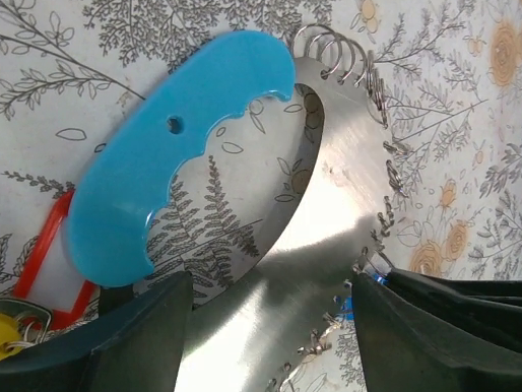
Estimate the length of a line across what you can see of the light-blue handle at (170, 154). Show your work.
Actual size ~ 11.1 cm
Edge pixels: (79, 270), (266, 35)
Size in the image = sqrt((266 - 79)**2 + (270 - 35)**2) = 300 px
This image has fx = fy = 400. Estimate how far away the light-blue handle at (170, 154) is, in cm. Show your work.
Distance = focal length * actual size / size in the image = 400 * 11.1 / 300 = 14.8 cm
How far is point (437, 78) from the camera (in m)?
0.240
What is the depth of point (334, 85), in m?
0.186
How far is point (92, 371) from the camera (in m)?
0.071
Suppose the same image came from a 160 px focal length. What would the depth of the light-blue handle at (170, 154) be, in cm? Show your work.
Distance = focal length * actual size / size in the image = 160 * 11.1 / 300 = 5.9 cm
